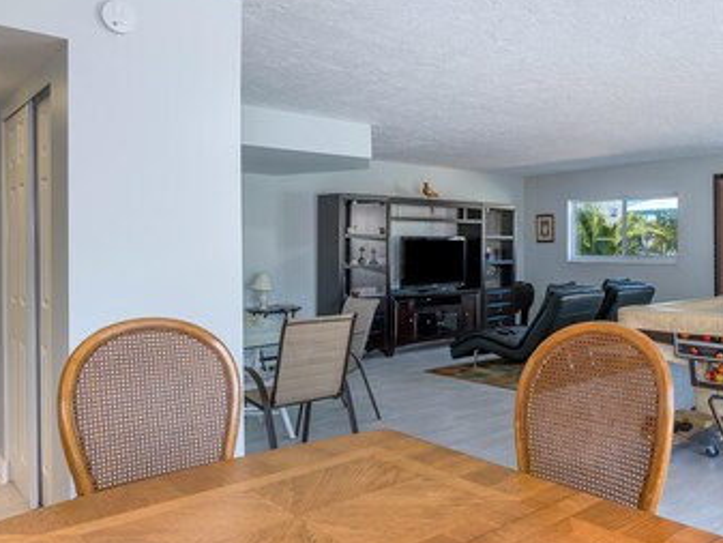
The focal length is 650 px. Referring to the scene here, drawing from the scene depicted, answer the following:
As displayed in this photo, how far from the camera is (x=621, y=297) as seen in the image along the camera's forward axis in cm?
566

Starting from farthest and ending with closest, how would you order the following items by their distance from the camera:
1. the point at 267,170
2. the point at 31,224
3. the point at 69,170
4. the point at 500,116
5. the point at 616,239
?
1. the point at 616,239
2. the point at 267,170
3. the point at 500,116
4. the point at 31,224
5. the point at 69,170

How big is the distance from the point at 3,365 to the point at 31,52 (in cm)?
181

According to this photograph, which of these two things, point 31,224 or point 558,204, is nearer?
point 31,224

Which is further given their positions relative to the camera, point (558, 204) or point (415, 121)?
point (558, 204)

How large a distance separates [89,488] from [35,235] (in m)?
1.79

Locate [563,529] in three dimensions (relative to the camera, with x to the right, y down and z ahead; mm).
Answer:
(339, 429, 1070)

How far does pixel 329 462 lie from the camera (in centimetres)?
150

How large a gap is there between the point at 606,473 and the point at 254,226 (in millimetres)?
5936

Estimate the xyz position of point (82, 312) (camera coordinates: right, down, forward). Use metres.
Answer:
(-0.93, 0.13, 2.50)

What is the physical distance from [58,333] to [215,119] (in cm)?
97

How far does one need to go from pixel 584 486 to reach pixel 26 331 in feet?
8.84

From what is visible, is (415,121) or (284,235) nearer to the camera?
(415,121)

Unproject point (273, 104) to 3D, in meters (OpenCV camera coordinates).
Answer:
(-0.59, -1.20, 4.83)

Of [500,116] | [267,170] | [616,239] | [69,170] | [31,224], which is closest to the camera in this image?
[69,170]

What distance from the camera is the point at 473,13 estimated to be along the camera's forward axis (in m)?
2.81

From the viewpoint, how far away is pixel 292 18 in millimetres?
3037

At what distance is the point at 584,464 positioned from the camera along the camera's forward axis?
1.41 m

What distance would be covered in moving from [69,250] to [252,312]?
13.7 ft

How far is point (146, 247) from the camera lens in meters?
2.61

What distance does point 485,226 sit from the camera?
8383mm

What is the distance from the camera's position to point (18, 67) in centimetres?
287

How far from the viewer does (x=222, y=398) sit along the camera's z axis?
1.78 meters
